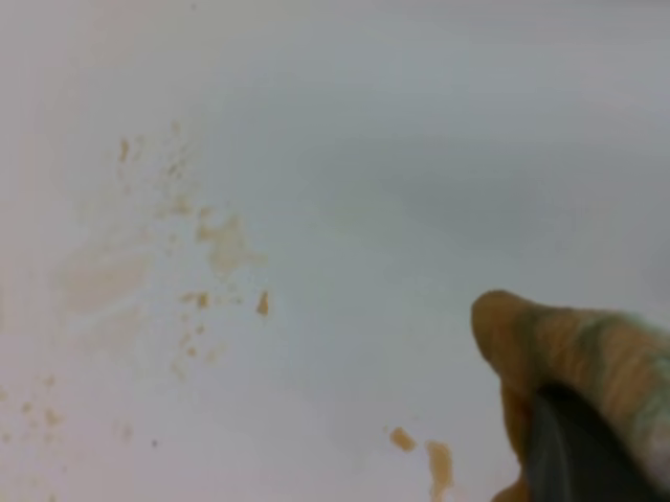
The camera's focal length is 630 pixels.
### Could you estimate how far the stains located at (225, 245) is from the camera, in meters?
about 0.337 meters

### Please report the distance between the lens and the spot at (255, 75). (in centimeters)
about 38.2 centimeters

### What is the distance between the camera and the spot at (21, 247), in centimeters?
about 35.8 centimeters

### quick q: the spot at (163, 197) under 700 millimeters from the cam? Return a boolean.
true

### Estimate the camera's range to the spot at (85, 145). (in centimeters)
about 38.1 centimeters

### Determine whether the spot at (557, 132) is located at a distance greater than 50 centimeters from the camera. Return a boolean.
false

